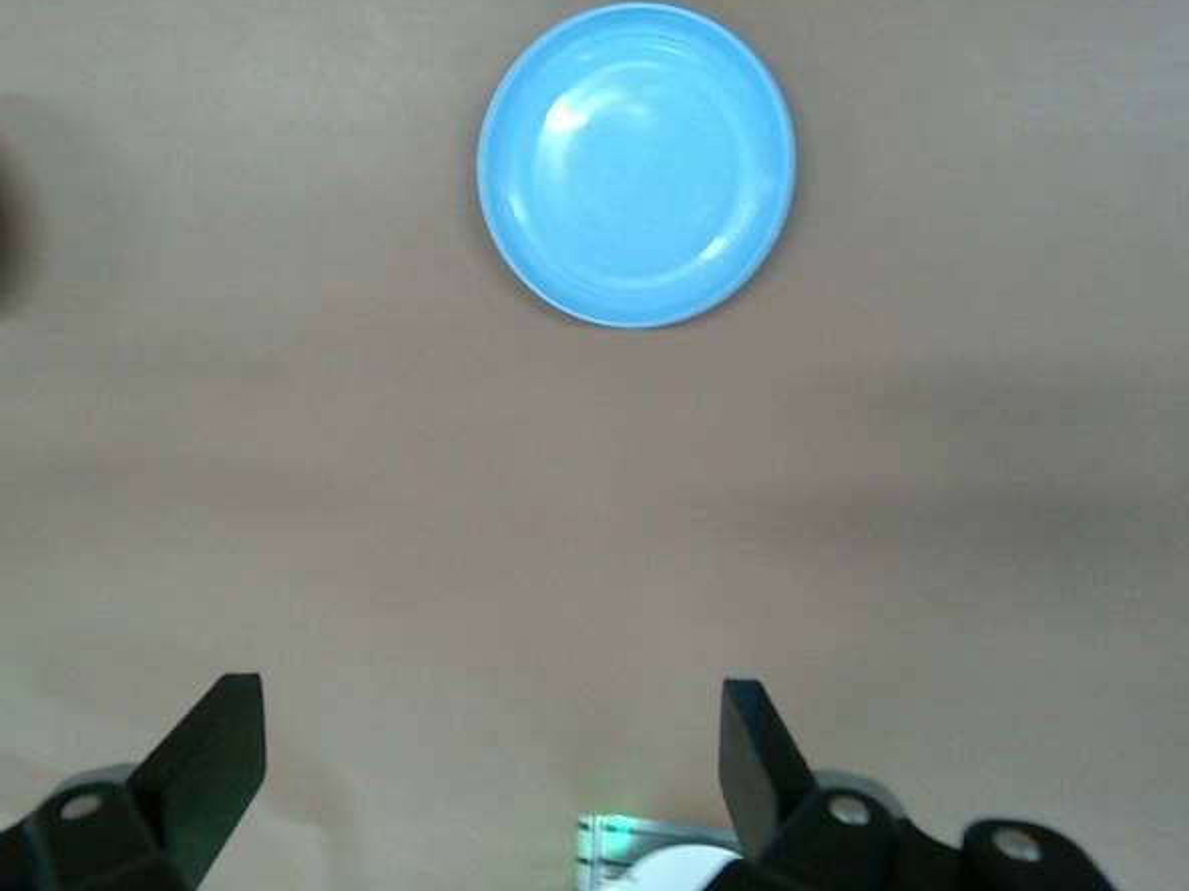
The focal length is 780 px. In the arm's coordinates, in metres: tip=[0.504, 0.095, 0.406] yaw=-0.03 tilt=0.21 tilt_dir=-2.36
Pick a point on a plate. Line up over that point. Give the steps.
Plate: pixel (637, 167)
Spot straight below the gripper: (610, 346)
Error right in the picture ≈ 0.017 m
Error up in the picture ≈ 0.122 m
Picture right, in the arm's axes = (cos(yaw), sin(yaw)) = (cos(-0.03), sin(-0.03)) = (1.000, -0.030)
Picture up, in the arm's axes = (-sin(yaw), cos(yaw)) = (0.030, 1.000)
Move = error right × picture right + error up × picture up = 0.017 × (1.000, -0.030) + 0.122 × (0.030, 1.000) = (0.021, 0.121) m
Target = tip + move = (0.504, 0.095) + (0.021, 0.121) = (0.525, 0.216) m
Distance to move = √(0.021² + 0.121²) = 0.123 m
Lined up before moving (within 0.02 m)? 0.123 ≥ 0.02, so no
